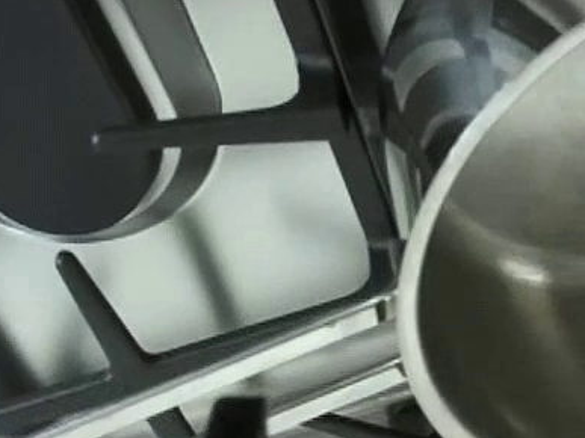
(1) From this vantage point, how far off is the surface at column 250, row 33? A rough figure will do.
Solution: About 401 millimetres from the camera.
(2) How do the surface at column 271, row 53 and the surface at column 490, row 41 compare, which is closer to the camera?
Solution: The surface at column 490, row 41 is nearer.
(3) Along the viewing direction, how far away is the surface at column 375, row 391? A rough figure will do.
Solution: 445 millimetres from the camera.
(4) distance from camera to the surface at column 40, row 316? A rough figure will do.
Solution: It's roughly 504 millimetres from the lens.
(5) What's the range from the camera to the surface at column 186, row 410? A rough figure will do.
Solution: 455 millimetres.
